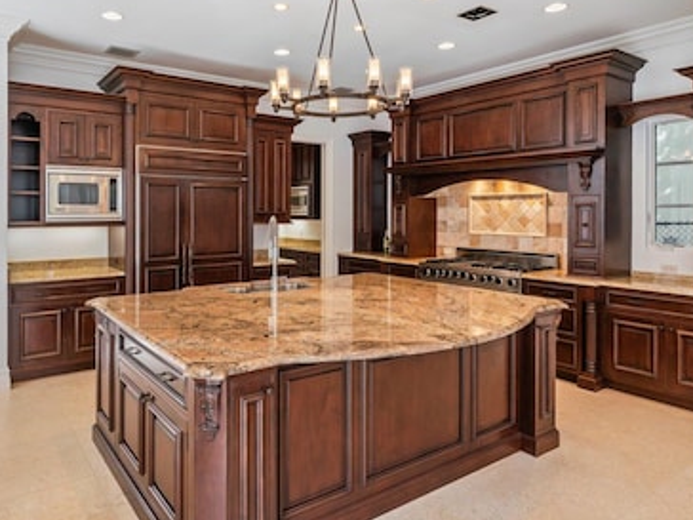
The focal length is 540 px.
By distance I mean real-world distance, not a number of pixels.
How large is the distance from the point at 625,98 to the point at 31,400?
553cm

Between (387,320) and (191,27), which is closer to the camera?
(387,320)

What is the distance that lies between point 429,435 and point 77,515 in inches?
70.4

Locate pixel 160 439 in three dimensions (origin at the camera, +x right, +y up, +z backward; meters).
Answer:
(-0.83, -0.78, -2.35)

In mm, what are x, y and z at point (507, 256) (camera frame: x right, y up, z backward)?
(1663, 55, -5934)

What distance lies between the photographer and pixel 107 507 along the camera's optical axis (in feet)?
8.61

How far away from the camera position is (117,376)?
2.90 meters

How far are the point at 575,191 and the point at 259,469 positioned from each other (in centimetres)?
402

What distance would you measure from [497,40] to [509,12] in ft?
2.37

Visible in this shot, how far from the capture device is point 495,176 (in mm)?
5708

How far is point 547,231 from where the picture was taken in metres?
5.64

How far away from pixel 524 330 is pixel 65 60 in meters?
4.72

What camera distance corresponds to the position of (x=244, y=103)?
5.36 meters

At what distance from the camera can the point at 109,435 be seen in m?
3.06

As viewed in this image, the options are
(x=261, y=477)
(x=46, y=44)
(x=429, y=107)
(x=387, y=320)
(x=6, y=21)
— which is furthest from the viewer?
(x=429, y=107)

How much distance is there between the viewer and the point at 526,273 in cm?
520

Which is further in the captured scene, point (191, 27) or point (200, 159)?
point (200, 159)

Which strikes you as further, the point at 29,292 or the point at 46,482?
the point at 29,292

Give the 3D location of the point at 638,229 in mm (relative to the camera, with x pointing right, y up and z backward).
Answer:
(2587, 290, -5156)

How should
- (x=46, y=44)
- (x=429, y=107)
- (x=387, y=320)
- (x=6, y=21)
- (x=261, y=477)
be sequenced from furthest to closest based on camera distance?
(x=429, y=107) > (x=46, y=44) > (x=6, y=21) > (x=387, y=320) > (x=261, y=477)

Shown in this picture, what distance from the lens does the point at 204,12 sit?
4020 mm

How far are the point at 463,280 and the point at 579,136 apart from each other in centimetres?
167

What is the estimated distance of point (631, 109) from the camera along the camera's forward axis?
4836 mm
